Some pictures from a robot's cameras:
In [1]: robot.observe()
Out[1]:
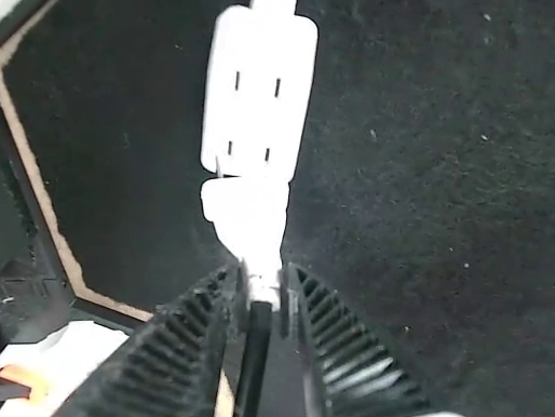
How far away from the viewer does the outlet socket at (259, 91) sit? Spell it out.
fourteen centimetres

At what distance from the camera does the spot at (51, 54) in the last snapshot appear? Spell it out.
sixteen centimetres

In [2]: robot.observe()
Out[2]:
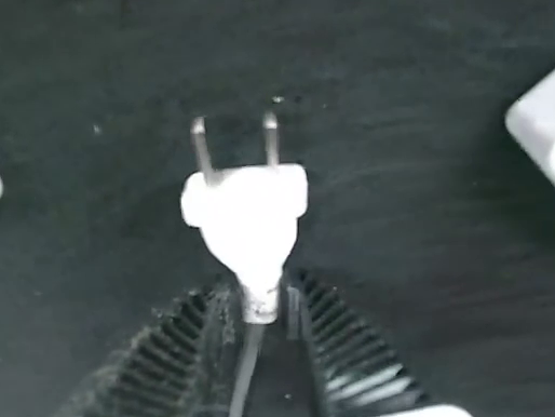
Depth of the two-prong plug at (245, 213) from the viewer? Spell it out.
ten centimetres

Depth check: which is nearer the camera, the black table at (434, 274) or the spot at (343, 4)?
the spot at (343, 4)

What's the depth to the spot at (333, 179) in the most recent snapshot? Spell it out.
ten centimetres

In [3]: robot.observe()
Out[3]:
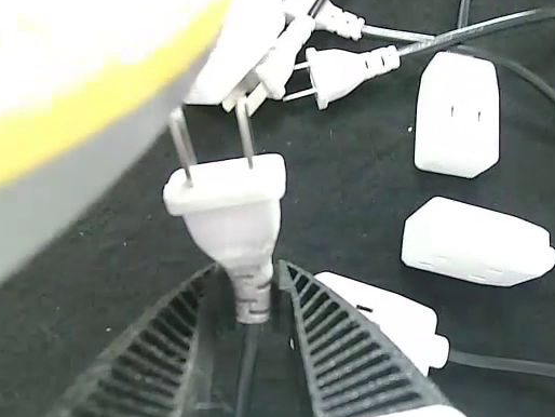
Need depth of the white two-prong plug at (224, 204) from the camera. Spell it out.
ten centimetres

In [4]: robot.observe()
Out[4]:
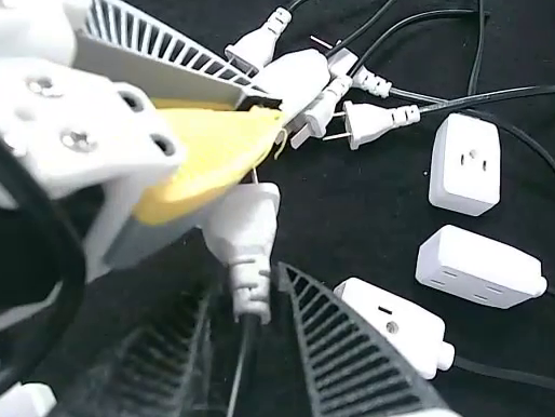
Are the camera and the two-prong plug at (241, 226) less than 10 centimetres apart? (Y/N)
N

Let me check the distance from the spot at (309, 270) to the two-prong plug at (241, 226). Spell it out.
ten centimetres

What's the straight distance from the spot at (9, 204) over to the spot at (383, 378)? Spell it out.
seven centimetres

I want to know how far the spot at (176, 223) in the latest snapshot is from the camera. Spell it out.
ten centimetres

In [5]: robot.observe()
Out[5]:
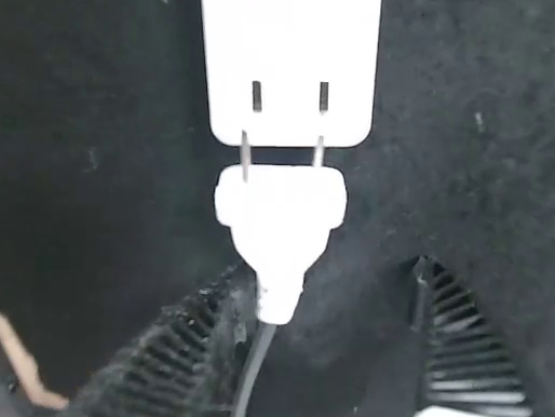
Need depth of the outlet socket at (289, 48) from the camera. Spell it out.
nine centimetres

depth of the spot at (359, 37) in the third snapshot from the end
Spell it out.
twenty-two centimetres

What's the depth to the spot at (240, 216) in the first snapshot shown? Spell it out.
thirteen centimetres

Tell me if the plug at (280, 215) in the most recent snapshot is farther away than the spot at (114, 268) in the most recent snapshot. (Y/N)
N

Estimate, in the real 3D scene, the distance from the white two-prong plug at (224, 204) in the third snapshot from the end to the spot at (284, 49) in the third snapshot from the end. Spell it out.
twelve centimetres

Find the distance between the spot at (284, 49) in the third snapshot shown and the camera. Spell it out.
twenty centimetres

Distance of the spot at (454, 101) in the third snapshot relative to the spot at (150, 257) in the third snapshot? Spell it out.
fourteen centimetres

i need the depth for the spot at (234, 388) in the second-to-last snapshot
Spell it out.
eleven centimetres

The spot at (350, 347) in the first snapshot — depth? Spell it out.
nine centimetres

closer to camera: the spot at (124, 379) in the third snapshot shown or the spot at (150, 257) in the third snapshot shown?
the spot at (124, 379) in the third snapshot shown

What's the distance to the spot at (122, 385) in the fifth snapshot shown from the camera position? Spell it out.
nine centimetres

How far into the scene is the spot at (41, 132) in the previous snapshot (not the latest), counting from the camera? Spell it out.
seven centimetres

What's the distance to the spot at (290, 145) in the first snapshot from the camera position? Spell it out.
fifteen centimetres

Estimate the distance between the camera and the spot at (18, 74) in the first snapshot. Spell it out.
sixteen centimetres

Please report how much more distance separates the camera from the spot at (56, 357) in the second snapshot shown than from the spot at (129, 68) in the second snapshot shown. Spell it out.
four centimetres

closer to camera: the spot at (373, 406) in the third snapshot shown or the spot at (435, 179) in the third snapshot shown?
the spot at (373, 406) in the third snapshot shown

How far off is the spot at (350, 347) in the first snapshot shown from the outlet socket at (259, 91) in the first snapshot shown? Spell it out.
eight centimetres

